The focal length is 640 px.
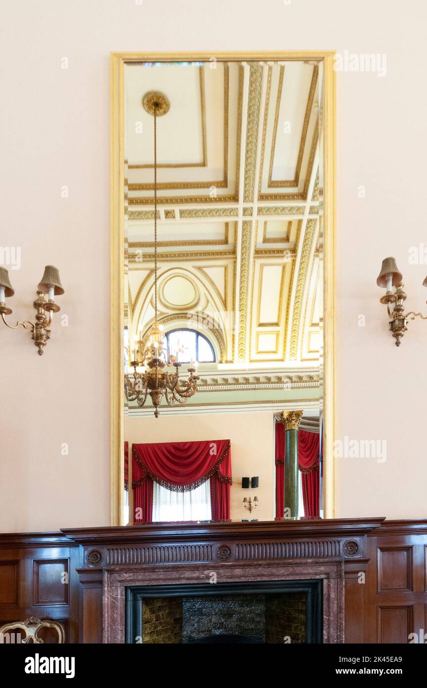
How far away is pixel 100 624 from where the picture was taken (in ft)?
11.9

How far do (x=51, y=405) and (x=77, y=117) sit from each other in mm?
1933

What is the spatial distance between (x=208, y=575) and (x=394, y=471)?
1.31m

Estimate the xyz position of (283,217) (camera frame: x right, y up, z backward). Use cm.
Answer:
(47, 84, -421)

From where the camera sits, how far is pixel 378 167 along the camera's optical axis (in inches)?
169

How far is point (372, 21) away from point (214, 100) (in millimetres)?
1267

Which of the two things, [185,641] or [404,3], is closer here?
[185,641]

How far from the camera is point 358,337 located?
4109mm

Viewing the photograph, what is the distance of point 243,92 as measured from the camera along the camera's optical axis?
14.0 feet

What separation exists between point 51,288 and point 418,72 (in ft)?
9.51

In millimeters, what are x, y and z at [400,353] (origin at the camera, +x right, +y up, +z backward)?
(1204, -62, -4098)

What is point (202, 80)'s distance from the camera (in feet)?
14.0

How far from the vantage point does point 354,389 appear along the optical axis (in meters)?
4.05

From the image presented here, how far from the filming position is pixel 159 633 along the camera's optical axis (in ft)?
12.4

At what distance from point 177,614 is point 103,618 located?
45cm

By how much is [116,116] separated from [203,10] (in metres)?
1.00

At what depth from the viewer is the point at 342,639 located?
3.64 m

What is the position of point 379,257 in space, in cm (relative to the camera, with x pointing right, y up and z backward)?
(110, 57, -419)

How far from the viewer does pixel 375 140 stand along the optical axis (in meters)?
4.32
